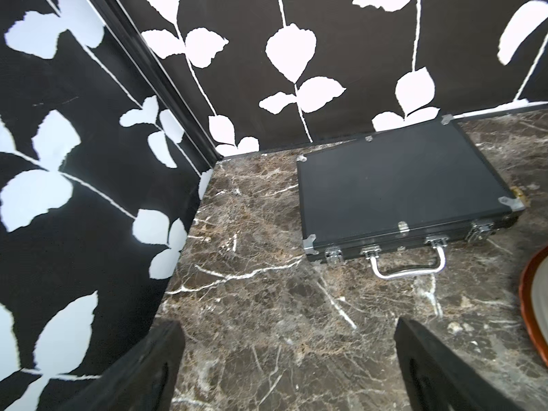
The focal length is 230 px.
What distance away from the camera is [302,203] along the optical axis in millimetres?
403

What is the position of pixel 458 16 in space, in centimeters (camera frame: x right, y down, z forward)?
(31.2, -29.7, 36.0)

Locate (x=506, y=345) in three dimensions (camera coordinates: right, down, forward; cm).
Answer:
(27.4, 15.5, 25.8)

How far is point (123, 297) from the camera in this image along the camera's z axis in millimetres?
438

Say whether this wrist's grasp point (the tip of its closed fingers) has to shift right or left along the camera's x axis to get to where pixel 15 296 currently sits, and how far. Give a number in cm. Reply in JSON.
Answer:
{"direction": "left", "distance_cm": 33.4}

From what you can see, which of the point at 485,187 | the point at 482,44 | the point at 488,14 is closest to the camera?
the point at 485,187

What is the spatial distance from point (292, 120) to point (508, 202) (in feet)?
1.415

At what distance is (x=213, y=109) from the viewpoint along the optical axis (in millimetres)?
586

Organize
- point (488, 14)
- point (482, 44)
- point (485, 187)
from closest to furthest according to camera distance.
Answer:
point (485, 187)
point (488, 14)
point (482, 44)

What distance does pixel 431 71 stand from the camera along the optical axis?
1.404ft

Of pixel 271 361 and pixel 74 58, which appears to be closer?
pixel 271 361

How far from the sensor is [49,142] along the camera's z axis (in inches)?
14.17

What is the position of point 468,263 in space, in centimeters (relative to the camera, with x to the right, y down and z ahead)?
(28.0, 7.8, 31.5)

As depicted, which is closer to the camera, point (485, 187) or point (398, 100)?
point (485, 187)

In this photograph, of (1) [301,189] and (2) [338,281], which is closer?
(2) [338,281]

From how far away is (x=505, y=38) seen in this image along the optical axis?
14.47 inches

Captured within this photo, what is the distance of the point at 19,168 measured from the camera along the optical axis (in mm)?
329

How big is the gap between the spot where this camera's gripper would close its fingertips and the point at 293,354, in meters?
0.282

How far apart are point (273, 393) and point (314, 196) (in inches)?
10.85

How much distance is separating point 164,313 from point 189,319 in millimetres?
57

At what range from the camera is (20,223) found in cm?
32.7

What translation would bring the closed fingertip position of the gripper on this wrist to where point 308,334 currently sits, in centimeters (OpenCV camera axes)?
(4.6, 12.9, 24.5)

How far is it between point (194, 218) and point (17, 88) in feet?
1.212

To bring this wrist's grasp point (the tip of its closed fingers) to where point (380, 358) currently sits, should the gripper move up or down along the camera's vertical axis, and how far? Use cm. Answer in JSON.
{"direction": "down", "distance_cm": 13.7}

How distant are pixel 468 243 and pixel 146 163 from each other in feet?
1.977

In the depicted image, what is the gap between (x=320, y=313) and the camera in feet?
1.148

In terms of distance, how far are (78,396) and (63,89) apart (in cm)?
47.4
